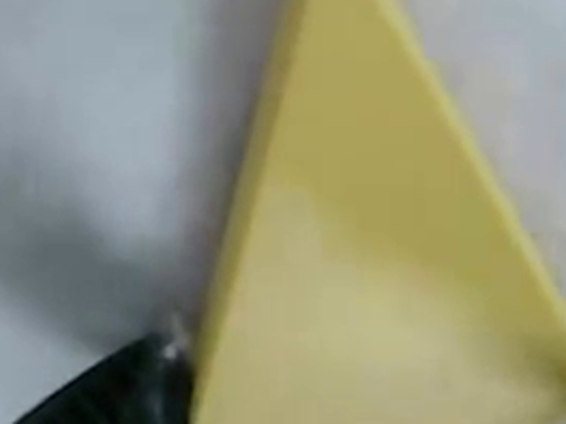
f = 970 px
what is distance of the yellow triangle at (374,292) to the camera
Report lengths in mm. 113
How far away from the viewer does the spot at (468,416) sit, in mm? 123
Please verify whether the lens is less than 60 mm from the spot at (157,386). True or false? False
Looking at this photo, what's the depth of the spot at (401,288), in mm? 112
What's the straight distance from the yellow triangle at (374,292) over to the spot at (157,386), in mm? 27
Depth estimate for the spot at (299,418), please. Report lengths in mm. 124
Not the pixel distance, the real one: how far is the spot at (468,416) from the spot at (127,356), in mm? 43
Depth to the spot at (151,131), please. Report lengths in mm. 107
